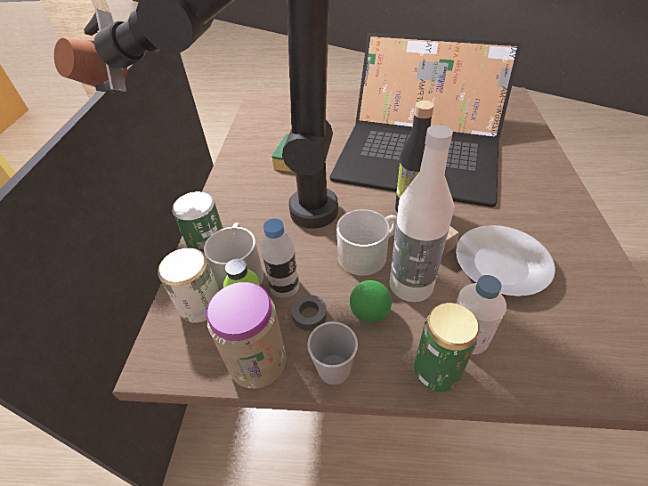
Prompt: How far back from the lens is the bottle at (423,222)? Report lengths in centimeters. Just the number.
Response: 53.3

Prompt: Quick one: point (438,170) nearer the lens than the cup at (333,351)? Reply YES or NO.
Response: YES

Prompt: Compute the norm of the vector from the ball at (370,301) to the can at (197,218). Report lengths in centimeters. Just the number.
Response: 32.5

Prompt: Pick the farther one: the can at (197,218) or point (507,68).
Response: point (507,68)

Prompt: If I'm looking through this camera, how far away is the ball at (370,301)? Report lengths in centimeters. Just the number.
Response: 59.8

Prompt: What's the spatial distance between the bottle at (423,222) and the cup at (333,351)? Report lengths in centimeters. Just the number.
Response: 23.4

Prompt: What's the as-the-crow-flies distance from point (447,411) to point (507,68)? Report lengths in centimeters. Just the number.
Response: 77.8

